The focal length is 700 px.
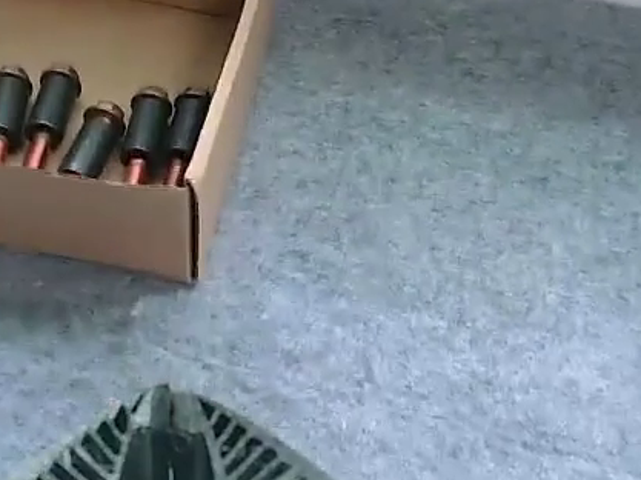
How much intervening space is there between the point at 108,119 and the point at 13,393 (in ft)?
0.437

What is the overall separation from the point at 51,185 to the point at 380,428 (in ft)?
0.482

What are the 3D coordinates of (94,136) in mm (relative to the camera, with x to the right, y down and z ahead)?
(-100, -46, 305)

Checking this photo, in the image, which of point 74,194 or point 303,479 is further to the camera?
point 74,194

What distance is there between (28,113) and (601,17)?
32.3cm

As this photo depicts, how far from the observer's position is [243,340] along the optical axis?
26.9 cm

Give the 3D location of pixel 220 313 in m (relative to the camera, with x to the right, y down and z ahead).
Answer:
(-0.039, 0.029, 0.274)

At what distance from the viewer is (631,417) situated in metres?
0.278

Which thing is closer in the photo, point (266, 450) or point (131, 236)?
point (266, 450)

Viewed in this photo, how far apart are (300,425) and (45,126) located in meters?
0.176

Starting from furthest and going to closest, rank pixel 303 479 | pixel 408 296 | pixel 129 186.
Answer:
pixel 408 296, pixel 129 186, pixel 303 479

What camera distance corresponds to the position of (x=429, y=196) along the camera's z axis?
32.7 cm

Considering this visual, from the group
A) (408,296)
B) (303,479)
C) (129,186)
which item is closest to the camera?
(303,479)

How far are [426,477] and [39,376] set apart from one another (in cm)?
14.4

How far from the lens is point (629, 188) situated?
0.349m

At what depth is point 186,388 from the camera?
253 mm

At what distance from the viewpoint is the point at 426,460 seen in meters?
0.254

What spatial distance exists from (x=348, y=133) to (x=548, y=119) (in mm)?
103

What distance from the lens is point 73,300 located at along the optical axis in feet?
0.871

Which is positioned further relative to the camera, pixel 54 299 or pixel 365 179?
pixel 365 179

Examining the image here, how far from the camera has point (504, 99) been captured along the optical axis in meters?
0.373

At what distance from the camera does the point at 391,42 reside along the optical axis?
0.387 metres

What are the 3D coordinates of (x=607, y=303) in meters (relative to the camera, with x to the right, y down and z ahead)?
(0.119, 0.027, 0.308)
